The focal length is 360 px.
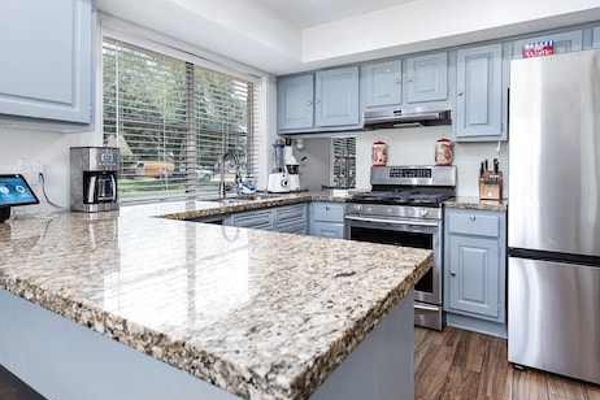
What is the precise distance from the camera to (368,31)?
2.90m

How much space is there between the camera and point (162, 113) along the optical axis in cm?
274

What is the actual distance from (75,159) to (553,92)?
269cm

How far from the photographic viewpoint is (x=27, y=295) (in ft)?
2.38

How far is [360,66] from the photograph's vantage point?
3.21 metres

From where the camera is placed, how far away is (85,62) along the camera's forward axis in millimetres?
1828

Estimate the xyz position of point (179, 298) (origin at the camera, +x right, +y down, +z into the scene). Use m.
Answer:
(-0.20, 0.16, 0.62)

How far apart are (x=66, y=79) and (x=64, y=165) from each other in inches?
22.6

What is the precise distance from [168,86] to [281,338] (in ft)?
8.90

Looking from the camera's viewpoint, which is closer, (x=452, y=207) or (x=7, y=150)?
(x=7, y=150)

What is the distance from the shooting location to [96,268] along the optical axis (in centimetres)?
82

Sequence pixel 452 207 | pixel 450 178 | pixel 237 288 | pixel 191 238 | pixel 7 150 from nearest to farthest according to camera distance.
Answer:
pixel 237 288
pixel 191 238
pixel 7 150
pixel 452 207
pixel 450 178

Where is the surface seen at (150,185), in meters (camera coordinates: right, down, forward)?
(-1.10, -0.12, 2.69)

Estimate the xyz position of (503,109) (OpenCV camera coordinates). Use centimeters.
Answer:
(151, -67, 259)

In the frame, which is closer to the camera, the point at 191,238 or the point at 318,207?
the point at 191,238

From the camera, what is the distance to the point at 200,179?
10.1ft

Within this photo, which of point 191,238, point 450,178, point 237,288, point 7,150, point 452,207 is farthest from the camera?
point 450,178

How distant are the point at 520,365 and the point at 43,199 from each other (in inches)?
112

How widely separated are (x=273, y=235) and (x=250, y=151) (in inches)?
97.6

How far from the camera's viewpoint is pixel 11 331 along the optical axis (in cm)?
110

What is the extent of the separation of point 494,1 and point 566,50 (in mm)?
600

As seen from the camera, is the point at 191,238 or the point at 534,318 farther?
the point at 534,318

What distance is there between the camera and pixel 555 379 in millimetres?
2026
